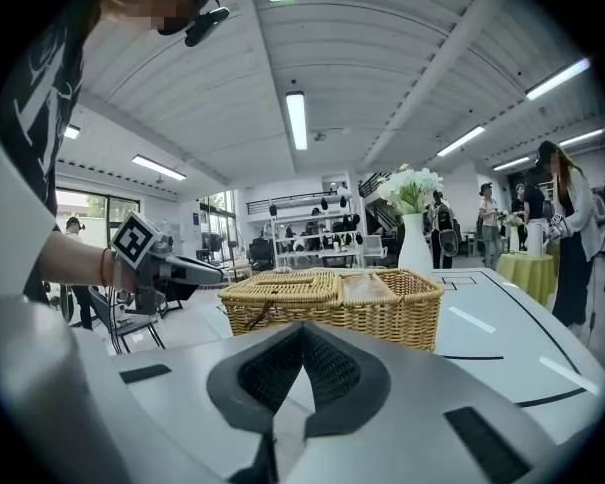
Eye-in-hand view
Operator: How far do you reckon the box at 330,301 is from the spot at pixel 344,152?
Robot: 389.2 cm
Operator: I'd like the distance from the camera to the spot at pixel 213,280.
Robot: 23.1 cm
